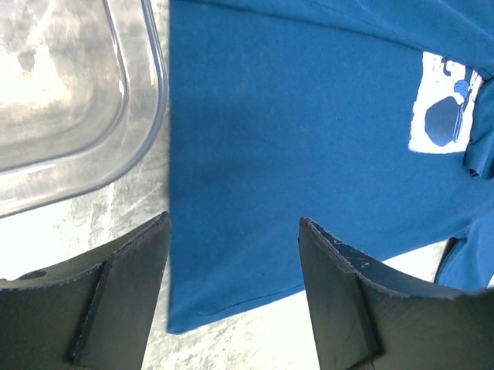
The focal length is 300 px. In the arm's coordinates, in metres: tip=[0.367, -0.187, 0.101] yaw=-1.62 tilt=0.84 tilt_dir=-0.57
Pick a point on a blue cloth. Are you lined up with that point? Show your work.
Blue cloth: at (292, 109)
Spot straight below the gripper: (182, 192)
Error right in the image: about 0.095 m
Error up in the image: about 0.063 m
Image right, in the arm's axes = (cos(yaw), sin(yaw)) = (cos(-1.62), sin(-1.62)) = (-0.049, -0.999)
Image up, in the arm's axes = (-sin(yaw), cos(yaw)) = (0.999, -0.049)
Move = error right * image right + error up * image up = 0.095 * (-0.049, -0.999) + 0.063 * (0.999, -0.049) = (0.058, -0.098) m
New position = tip + move = (0.367, -0.187) + (0.058, -0.098) = (0.425, -0.285) m
Distance to move = sqrt(0.058^2 + (-0.098)^2) = 0.114 m
Lined up (within 0.02 m)? 0.114 >= 0.02, so no
